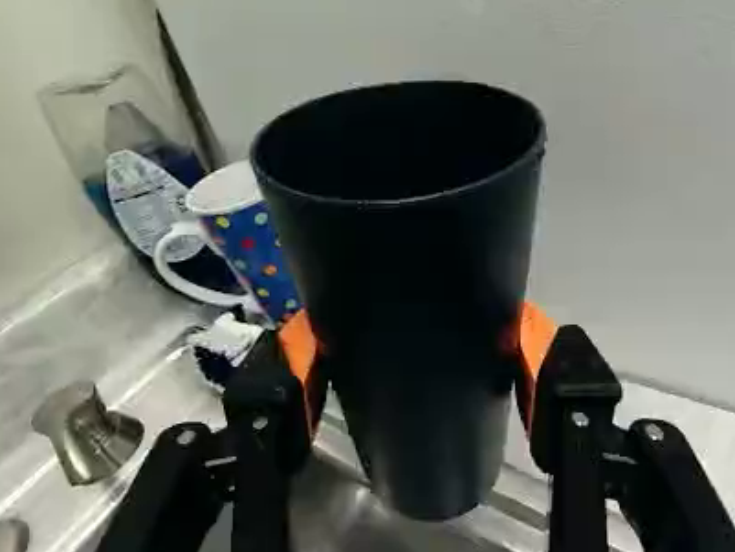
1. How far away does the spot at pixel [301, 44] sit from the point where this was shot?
29.6 cm
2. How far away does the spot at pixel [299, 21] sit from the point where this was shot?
28.4 cm
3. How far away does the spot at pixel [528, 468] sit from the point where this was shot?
28.2 cm
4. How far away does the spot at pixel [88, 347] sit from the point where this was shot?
42.6 cm
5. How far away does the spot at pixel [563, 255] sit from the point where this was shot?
27.8 cm
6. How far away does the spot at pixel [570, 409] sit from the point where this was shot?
12.4 cm
